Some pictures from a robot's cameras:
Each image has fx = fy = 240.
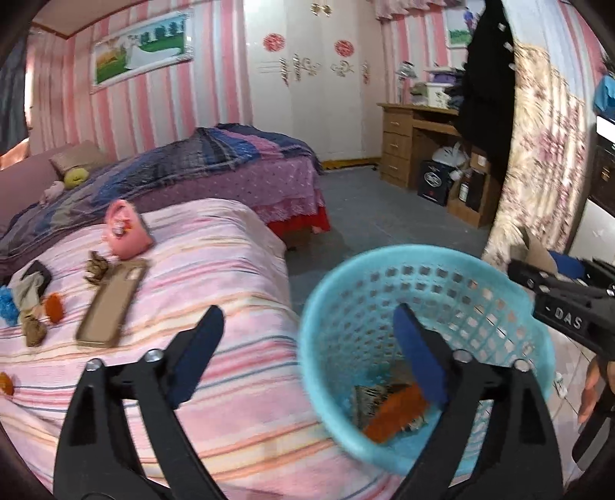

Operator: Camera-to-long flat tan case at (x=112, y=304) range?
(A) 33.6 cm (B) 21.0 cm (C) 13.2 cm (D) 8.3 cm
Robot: (B)
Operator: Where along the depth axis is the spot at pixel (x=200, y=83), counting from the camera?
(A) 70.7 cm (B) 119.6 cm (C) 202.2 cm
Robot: (C)
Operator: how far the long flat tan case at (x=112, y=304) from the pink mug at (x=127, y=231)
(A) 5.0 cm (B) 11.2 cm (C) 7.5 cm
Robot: (B)
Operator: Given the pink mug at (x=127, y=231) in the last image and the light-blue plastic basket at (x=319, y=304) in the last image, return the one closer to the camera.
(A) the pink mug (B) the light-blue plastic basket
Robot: (B)
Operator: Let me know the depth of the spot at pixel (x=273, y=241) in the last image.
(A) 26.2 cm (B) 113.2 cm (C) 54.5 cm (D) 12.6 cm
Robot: (C)
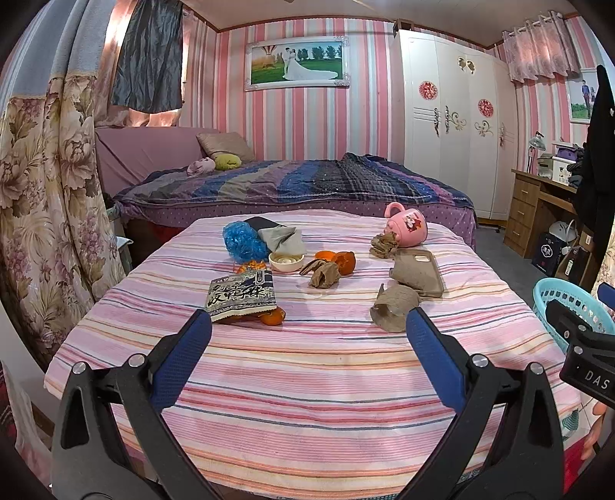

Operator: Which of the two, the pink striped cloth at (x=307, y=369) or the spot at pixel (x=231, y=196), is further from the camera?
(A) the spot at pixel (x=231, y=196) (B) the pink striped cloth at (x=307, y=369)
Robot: (A)
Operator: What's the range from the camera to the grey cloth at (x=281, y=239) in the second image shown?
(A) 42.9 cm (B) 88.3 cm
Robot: (A)
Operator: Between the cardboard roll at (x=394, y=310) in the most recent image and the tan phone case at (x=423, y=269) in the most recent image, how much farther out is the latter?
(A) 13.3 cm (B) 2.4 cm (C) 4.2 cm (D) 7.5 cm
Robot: (A)
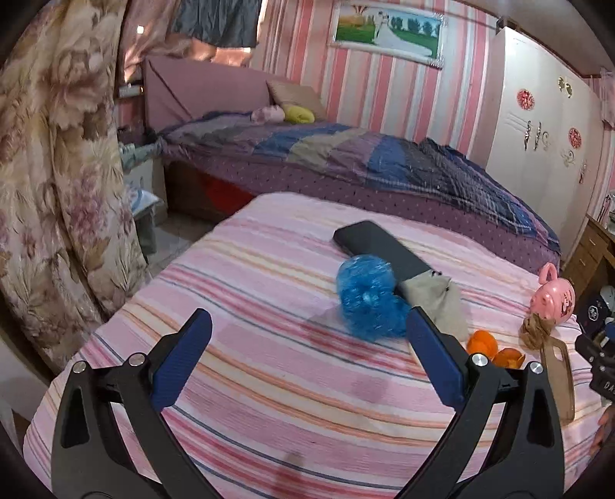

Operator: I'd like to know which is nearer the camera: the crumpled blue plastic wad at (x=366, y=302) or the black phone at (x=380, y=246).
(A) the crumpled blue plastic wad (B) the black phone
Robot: (A)
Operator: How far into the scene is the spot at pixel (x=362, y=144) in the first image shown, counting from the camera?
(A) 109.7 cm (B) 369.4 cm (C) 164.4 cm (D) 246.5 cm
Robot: (D)
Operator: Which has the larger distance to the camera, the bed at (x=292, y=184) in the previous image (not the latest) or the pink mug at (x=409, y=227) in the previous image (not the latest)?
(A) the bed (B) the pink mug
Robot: (A)
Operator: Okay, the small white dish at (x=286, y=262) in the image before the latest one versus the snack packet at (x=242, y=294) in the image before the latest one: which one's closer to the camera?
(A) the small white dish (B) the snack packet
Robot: (B)
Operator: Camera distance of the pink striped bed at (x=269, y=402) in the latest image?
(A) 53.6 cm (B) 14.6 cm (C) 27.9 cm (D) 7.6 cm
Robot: (B)
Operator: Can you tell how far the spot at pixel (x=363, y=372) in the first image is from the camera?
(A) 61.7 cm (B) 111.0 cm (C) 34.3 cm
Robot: (C)
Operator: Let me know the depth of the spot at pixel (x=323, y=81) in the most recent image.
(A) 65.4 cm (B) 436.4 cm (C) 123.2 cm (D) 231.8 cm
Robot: (D)
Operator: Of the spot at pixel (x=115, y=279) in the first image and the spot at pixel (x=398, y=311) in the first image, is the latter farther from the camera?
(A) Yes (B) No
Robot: (B)
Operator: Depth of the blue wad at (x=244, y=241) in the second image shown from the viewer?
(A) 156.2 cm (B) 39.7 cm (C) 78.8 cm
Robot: (B)
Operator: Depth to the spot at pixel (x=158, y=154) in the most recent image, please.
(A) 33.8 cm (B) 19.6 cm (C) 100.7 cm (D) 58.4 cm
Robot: (C)
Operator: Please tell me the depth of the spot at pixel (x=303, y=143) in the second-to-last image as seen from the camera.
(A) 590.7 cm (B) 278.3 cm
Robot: (B)
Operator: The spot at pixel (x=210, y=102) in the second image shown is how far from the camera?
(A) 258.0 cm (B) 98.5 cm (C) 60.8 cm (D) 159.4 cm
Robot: (A)
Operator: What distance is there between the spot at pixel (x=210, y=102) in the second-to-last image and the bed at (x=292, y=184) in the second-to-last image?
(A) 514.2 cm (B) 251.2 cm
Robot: (B)
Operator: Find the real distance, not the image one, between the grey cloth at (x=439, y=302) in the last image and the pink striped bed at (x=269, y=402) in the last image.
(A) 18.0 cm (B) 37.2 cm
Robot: (A)
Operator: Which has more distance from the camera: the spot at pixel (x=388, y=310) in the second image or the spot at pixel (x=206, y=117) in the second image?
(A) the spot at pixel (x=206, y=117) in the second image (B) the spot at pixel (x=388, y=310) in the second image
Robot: (A)
